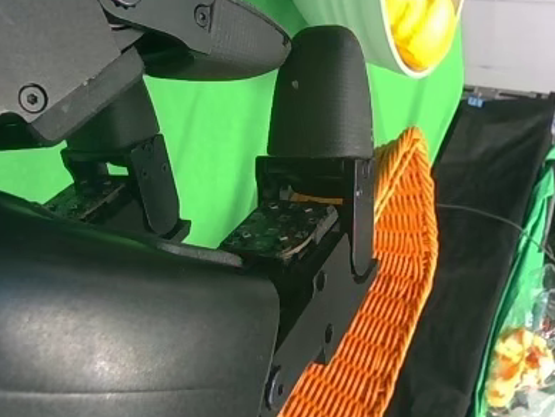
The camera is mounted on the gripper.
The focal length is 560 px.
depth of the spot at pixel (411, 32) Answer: Approximately 360 millimetres
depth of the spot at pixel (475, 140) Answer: Approximately 1212 millimetres
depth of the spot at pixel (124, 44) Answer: Approximately 109 millimetres
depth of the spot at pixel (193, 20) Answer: Approximately 121 millimetres
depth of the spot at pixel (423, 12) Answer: Approximately 359 millimetres
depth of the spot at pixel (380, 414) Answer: Approximately 463 millimetres
